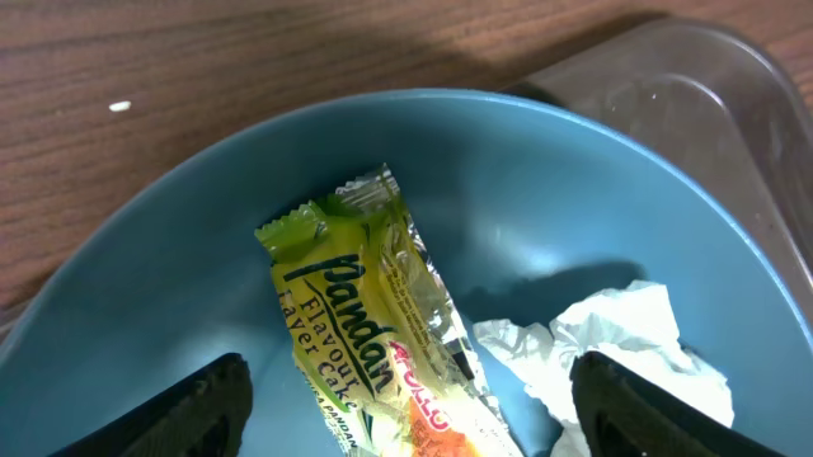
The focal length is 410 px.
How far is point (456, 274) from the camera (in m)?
0.137
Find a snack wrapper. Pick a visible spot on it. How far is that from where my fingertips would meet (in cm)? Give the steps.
Where the fingertips would meet: at (405, 375), depth ≈ 9.5 cm
Snack wrapper: at (385, 357), depth ≈ 11.4 cm
Ahead = object depth − fingertip depth = 11.4 − 9.5 = 1.9 cm
Right of the fingertips ≈ -0.6 cm
Down from the fingertips ≈ 0.2 cm
Total distance = √(ahead² + right² + down²) = √(1.9² + (-0.6)² + 0.2²) = 2.0 cm
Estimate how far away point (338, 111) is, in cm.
9.2
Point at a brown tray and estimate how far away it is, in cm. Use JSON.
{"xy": [676, 83], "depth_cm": 15.8}
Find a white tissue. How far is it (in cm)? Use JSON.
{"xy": [619, 324], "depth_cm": 12.2}
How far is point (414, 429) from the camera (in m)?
0.115
